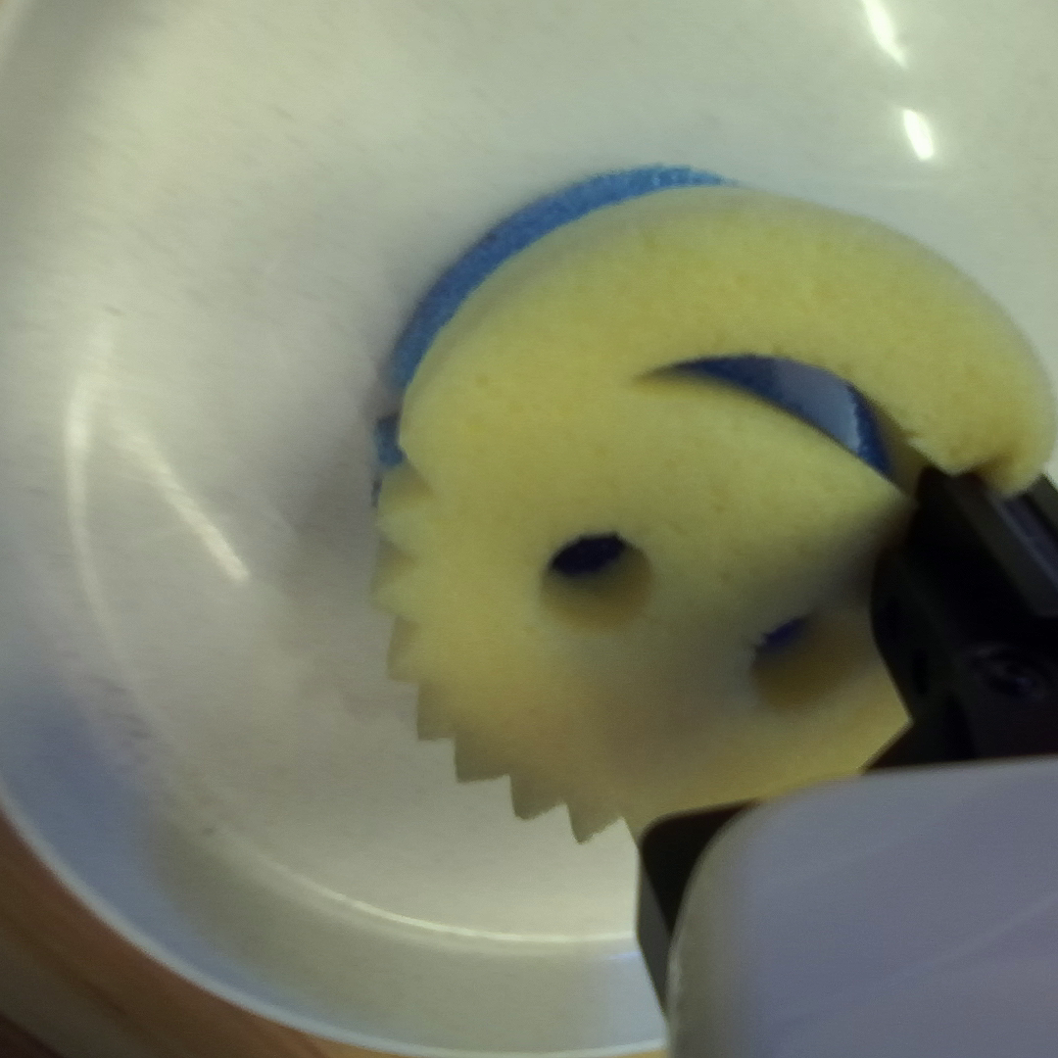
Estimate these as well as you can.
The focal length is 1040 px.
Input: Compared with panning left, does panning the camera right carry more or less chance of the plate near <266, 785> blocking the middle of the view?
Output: Less.
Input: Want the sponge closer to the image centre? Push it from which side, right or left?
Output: Right.
